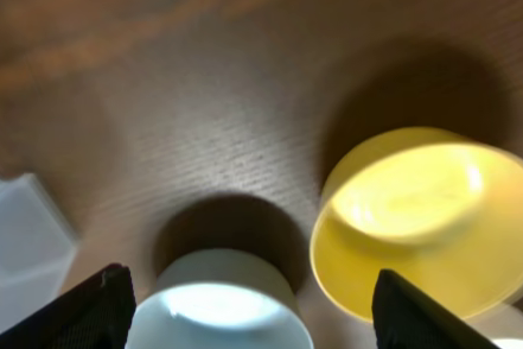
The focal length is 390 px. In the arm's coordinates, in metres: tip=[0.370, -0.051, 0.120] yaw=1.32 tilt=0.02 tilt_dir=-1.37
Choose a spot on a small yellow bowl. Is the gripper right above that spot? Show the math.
Small yellow bowl: pixel (442, 213)
Where the gripper would land: (253, 118)
Error right in the picture: about 0.117 m
Error up in the picture: about -0.058 m
Picture right, in the arm's axes = (cos(yaw), sin(yaw)) = (cos(1.32), sin(1.32)) = (0.248, 0.969)
Picture up, in the arm's axes = (-sin(yaw), cos(yaw)) = (-0.969, 0.248)
Move = error right * picture right + error up * picture up = 0.117 * (0.248, 0.969) + (-0.058) * (-0.969, 0.248) = (0.085, 0.099) m
Goal = tip + move = (0.370, -0.051) + (0.085, 0.099) = (0.455, 0.048) m
Distance to move = sqrt(0.085^2 + 0.099^2) = 0.130 m
Lined up (within 0.02 m)? 0.130 >= 0.02, so no
